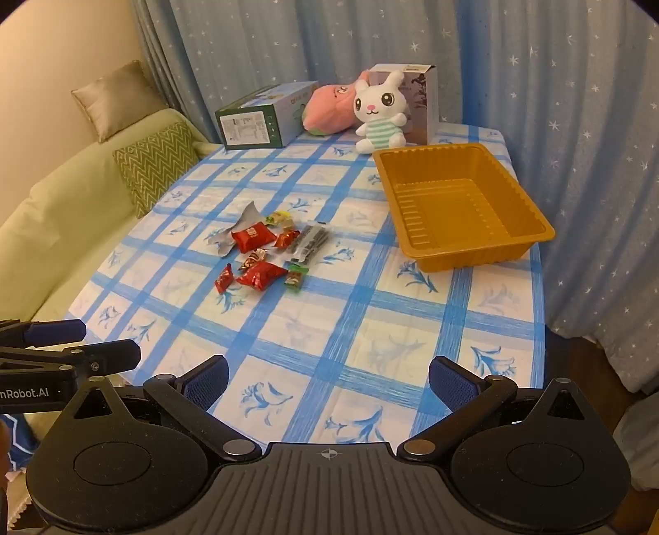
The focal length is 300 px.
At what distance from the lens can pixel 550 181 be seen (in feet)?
2.213

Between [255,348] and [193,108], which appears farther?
[193,108]

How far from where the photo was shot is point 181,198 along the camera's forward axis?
2.191 ft

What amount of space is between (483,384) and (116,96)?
1.851 metres

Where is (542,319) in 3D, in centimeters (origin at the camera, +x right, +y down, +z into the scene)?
(26.7, 4.3, 31.5)

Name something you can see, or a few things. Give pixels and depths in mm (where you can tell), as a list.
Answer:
- pink plush (329, 105): 678 mm
- small carton (419, 98): 570 mm
- green box (255, 123): 712 mm
- white bunny toy (379, 117): 575 mm
- dark clear-wrapped bar (311, 243)
- small green-ended sweet (295, 279): 416 mm

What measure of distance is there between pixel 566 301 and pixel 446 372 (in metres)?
1.145

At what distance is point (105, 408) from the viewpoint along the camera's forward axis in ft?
0.219

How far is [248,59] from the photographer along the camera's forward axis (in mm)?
1001

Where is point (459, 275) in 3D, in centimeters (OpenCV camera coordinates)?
(17.6, -1.2, 38.8)

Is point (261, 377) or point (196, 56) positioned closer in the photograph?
point (261, 377)

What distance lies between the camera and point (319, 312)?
389 mm

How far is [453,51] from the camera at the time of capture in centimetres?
58.8

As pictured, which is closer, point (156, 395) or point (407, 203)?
point (156, 395)

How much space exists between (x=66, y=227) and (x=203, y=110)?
941 mm

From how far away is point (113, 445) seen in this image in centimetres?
4.7

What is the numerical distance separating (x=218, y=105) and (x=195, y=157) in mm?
299

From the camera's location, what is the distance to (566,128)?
53.8cm
